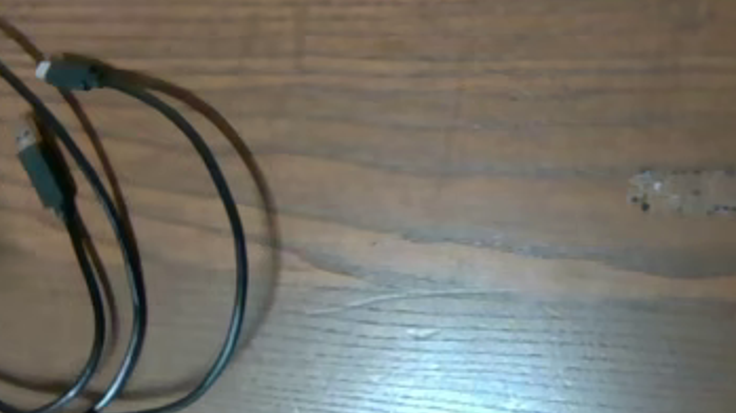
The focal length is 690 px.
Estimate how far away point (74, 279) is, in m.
0.320
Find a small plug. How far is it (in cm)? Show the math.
Position in the image: (41, 154)
Edges: (21, 121), (66, 205)
Span in pixels = √((66 - 21)² + (205 - 121)²) = 95 px
Physical span ≈ 4.4 cm
Depth = focal length × physical span / span in pixels = 690 × 4.4 / 95 = 32.0 cm
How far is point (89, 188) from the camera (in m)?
0.306
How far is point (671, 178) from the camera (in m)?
0.238
